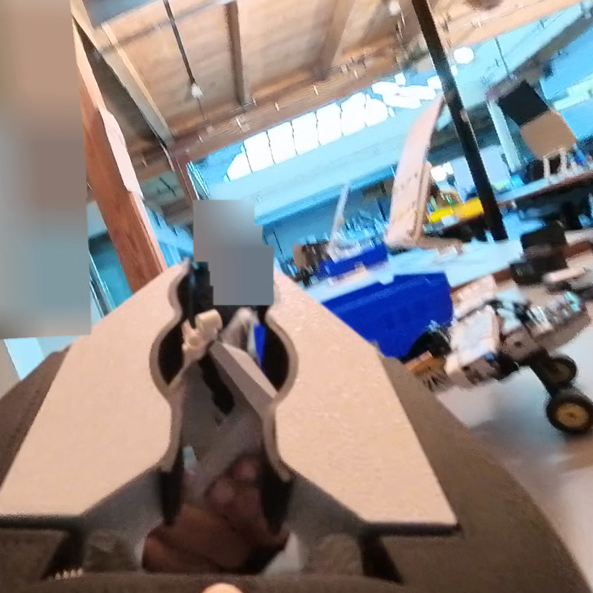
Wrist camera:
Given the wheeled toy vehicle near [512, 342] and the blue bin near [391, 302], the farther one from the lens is the blue bin.
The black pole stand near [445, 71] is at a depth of 70 inches.
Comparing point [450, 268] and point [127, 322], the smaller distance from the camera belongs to point [127, 322].
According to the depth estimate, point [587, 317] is 14 inches from the camera.
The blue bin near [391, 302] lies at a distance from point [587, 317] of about 11 inches.
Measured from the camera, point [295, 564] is 12 inches away.
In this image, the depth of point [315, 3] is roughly 197 inches.
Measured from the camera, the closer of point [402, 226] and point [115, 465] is point [115, 465].
